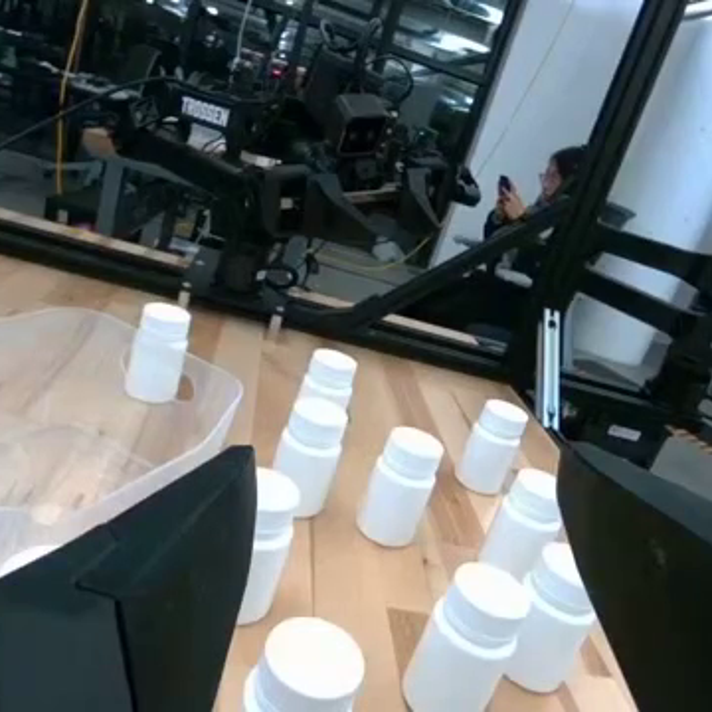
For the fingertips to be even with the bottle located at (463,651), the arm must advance 12.3 cm.
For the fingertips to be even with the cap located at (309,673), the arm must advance 6.9 cm.
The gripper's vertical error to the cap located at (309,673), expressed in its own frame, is 11.6 cm down.
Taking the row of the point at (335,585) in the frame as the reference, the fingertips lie above it.
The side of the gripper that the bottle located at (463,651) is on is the right.
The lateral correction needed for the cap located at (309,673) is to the left.
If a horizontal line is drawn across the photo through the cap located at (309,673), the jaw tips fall above it.
